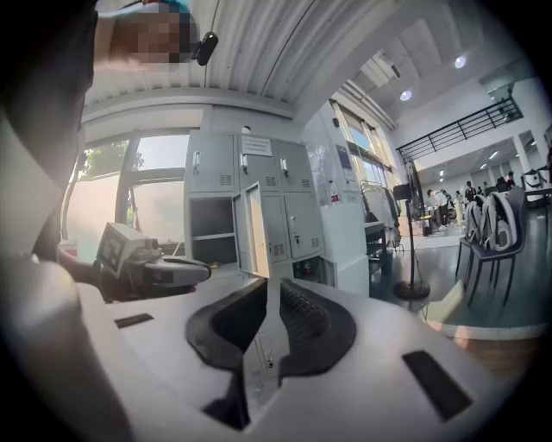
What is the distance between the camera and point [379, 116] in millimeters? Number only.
3431
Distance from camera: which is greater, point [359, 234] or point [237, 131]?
point [237, 131]
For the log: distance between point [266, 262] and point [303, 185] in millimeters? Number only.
658
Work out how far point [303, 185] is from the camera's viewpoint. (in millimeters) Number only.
956
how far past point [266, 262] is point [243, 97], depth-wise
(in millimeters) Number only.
703
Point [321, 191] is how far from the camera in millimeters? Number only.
1077
